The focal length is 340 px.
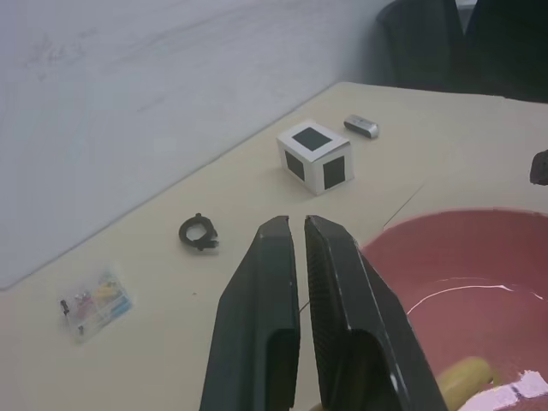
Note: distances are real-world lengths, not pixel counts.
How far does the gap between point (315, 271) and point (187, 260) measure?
38.3 centimetres

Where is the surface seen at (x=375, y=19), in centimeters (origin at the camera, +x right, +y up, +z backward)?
(25.3, 46.9, -83.4)

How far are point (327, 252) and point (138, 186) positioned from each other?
569 millimetres

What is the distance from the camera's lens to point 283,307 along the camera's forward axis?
62 millimetres

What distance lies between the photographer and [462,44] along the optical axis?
886 mm

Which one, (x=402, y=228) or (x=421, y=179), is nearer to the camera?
(x=402, y=228)

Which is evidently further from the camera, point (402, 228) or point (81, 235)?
point (81, 235)

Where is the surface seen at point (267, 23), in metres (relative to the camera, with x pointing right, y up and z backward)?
(-0.013, 0.369, -0.675)

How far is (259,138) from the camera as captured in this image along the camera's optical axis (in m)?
0.704

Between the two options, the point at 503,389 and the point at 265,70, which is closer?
the point at 503,389

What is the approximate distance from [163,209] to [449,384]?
0.470 meters

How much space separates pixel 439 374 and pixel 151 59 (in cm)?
57.1

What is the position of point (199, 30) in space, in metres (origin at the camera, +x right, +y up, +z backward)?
(-0.128, 0.306, -0.581)

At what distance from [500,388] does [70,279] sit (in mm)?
496

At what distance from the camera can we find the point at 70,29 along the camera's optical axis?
1.486 feet

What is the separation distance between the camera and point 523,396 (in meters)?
0.217

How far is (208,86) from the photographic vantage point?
628mm

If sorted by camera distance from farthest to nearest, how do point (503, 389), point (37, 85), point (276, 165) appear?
1. point (276, 165)
2. point (37, 85)
3. point (503, 389)

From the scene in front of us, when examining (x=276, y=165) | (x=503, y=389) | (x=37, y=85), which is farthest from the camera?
(x=276, y=165)

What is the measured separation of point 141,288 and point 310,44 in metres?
0.629

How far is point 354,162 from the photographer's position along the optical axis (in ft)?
1.758

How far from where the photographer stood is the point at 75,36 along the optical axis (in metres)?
0.460

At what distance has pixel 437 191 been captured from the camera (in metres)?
0.444
